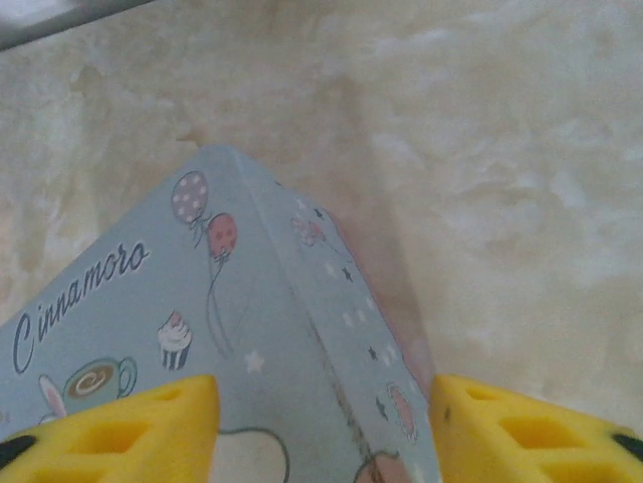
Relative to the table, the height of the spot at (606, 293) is 0.0 in.
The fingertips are 2.8 in off the table.
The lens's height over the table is 6.2 in.
